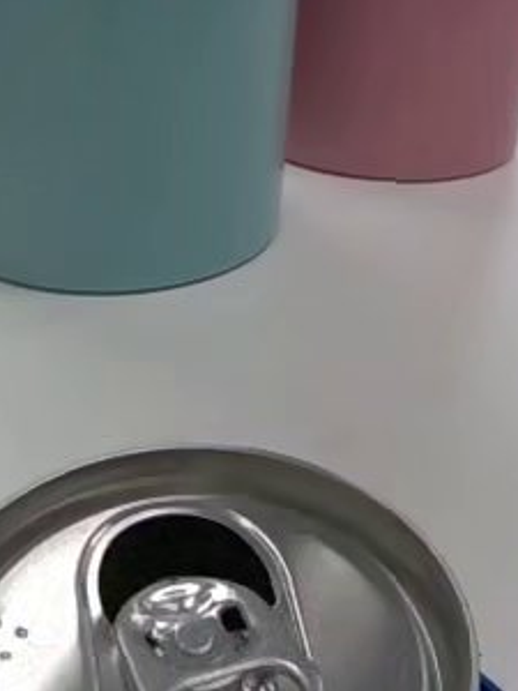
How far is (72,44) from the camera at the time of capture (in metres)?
0.29

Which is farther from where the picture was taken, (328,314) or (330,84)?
(330,84)

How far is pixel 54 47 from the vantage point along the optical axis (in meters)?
0.30

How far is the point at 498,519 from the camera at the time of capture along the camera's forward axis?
0.25m

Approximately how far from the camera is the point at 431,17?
0.42 meters

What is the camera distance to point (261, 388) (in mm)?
299

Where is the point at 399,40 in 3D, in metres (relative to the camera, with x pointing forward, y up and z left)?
(0.421, 0.140, -0.064)

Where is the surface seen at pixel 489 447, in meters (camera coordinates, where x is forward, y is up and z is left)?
(0.276, -0.031, -0.069)

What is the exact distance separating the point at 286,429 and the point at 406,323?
0.08 meters

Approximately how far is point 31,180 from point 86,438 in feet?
0.35

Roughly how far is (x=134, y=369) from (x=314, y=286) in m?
0.09

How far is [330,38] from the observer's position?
43.0cm

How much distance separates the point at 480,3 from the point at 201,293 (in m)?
0.19

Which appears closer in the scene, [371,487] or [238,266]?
[371,487]

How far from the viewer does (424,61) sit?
0.43 meters

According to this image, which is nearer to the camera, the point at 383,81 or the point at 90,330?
the point at 90,330

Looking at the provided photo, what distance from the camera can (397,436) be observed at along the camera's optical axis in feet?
0.91

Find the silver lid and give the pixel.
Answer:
(196, 671)
